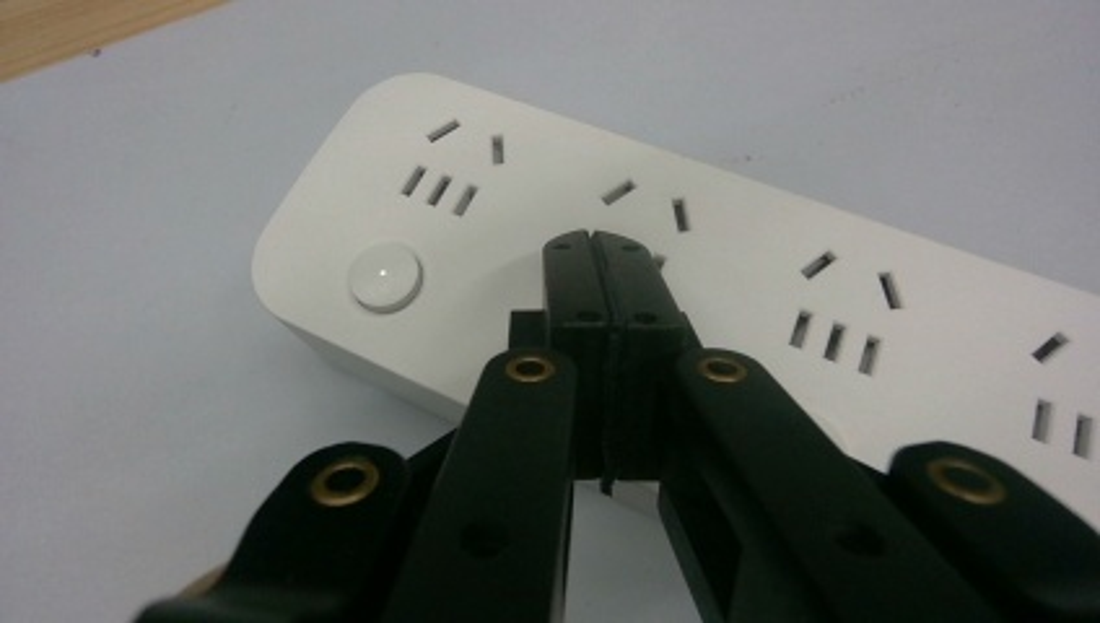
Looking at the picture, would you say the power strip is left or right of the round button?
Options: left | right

right

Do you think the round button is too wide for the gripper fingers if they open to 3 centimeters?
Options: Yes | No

No

